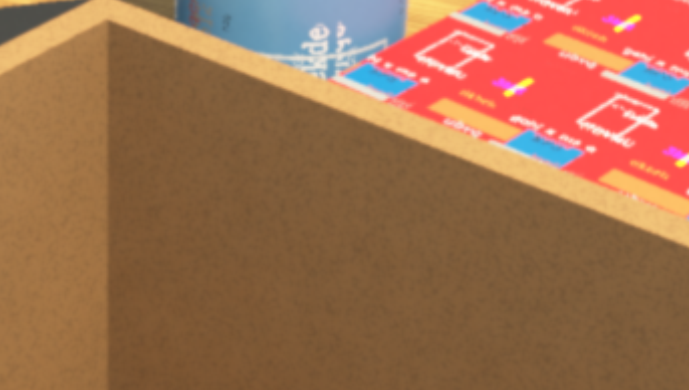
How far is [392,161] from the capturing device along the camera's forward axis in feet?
1.306

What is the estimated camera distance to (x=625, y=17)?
0.757m

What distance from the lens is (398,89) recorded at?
705 millimetres

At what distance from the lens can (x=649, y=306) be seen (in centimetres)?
37.7

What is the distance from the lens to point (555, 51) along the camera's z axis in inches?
28.86

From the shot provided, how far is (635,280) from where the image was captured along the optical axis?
0.377 m

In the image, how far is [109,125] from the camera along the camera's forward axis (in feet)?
1.440

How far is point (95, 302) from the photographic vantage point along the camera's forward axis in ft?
1.501
